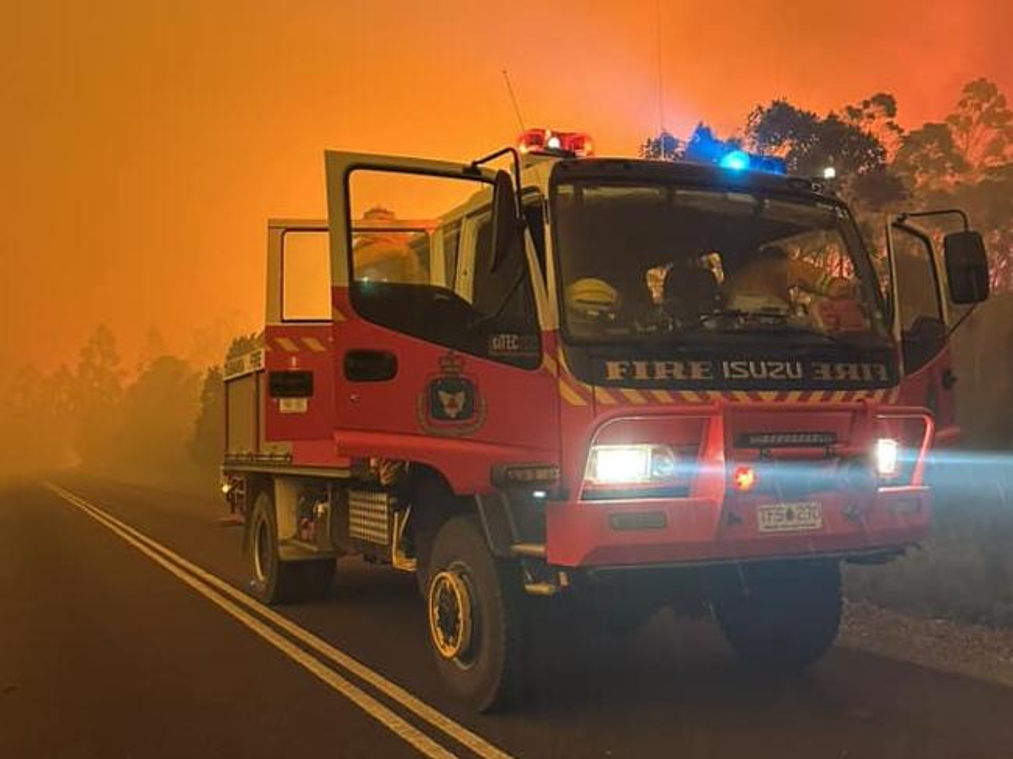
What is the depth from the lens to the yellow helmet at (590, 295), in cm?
494.9
